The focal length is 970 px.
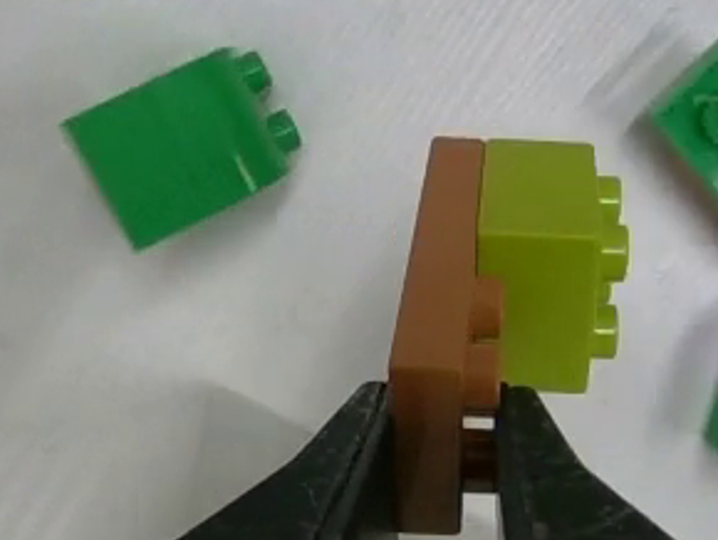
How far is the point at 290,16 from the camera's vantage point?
254 millimetres

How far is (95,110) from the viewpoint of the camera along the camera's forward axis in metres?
0.212

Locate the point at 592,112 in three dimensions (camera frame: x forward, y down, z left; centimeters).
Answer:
(26.4, -4.4, -6.5)

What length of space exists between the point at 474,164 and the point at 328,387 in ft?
0.419

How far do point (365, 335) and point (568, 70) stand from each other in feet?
0.302

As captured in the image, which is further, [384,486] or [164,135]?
[164,135]

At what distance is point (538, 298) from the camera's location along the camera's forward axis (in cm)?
14.9

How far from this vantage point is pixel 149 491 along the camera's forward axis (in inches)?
11.04

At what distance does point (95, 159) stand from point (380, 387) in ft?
0.328

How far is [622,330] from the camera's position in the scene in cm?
27.9

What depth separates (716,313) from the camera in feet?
0.918

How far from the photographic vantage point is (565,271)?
146 millimetres

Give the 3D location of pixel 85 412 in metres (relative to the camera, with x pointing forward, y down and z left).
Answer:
(0.274, 0.039, 0.074)

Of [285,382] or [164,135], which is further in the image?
[285,382]

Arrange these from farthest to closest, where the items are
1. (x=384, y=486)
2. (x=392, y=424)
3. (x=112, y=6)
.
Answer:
(x=112, y=6)
(x=392, y=424)
(x=384, y=486)

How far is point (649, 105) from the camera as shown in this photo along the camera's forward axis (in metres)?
0.262

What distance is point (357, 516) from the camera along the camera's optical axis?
0.094 metres

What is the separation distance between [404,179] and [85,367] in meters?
0.100

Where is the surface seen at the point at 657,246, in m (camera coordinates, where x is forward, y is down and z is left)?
(0.274, -0.007, -0.087)

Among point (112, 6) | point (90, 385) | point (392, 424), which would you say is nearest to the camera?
point (392, 424)

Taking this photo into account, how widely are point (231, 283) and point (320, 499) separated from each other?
0.573ft

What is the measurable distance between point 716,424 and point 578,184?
15.6 cm

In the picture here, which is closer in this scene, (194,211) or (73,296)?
(194,211)
